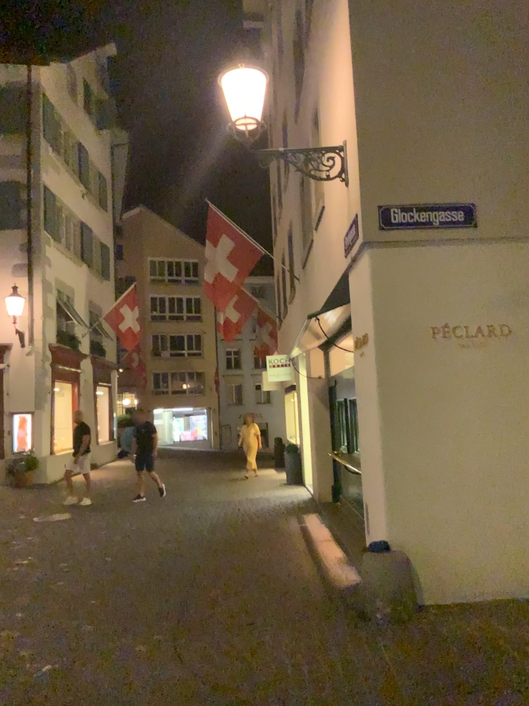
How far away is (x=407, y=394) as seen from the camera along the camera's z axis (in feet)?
16.1

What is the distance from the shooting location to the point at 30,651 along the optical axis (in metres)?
4.02

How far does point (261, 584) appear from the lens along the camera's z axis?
4.97 metres

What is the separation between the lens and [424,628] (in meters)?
4.15

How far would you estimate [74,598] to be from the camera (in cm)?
483

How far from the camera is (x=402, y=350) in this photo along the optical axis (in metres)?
4.96

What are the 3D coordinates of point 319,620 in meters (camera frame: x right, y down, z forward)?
(0.41, 2.02, 4.31)

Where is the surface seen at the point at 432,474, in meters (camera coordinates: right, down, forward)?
(1.38, 1.05, 4.81)

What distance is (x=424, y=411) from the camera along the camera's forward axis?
4848 millimetres

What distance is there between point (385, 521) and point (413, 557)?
1.19 feet

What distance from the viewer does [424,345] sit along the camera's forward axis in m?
4.92

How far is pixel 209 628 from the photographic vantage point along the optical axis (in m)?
4.31

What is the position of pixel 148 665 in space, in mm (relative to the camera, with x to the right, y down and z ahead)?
(-758, 2110, 3891)

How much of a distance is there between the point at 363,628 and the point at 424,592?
0.99m
